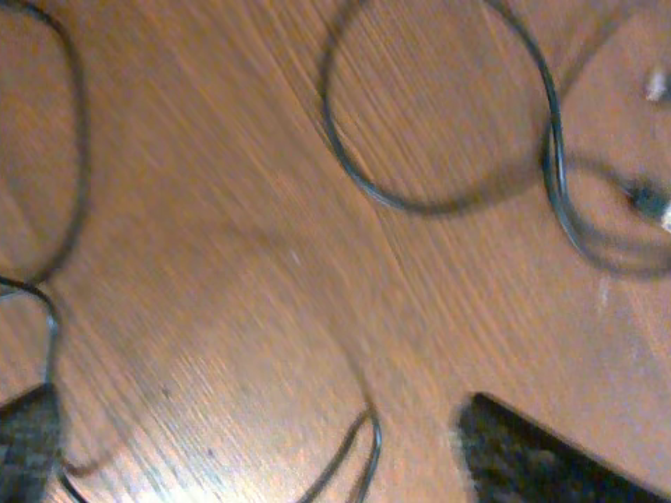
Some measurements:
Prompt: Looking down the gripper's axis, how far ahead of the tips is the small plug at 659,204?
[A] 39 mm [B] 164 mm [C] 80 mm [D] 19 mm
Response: [B]

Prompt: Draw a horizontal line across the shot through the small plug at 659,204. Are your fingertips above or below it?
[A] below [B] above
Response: [A]

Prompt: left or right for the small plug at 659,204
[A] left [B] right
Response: [B]

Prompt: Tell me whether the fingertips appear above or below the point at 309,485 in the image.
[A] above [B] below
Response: [A]

